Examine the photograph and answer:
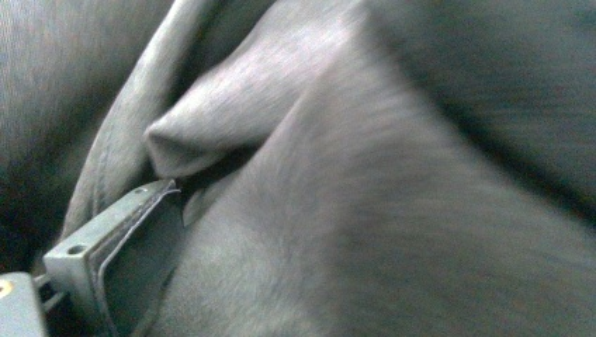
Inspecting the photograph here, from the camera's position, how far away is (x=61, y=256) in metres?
0.058

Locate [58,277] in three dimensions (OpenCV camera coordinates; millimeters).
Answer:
(-46, 21, 59)

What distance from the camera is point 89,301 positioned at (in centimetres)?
5.9

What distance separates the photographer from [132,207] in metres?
0.075

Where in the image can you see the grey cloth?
[366,183]

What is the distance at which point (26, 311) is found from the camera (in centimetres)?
5.0

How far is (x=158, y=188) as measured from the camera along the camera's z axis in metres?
0.084

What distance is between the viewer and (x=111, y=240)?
64 millimetres

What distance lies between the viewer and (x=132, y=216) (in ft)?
0.234

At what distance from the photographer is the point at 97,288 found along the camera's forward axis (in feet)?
0.195

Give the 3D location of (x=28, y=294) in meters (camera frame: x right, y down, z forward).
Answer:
(-0.048, 0.023, 0.054)
